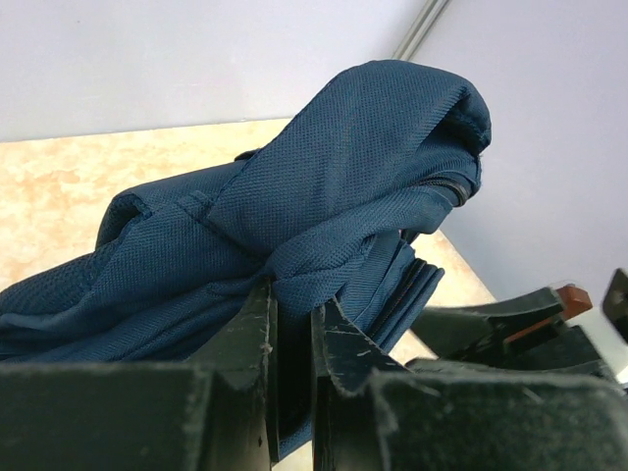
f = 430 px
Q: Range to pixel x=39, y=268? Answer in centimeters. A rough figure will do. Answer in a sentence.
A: Pixel x=39, y=268 is at a depth of 50 cm.
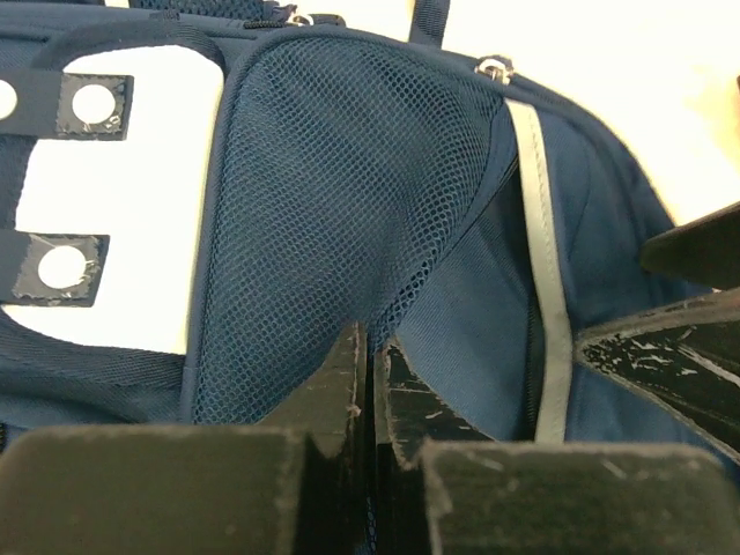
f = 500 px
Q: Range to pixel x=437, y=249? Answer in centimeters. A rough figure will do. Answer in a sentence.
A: Pixel x=437, y=249 is at a depth of 16 cm.
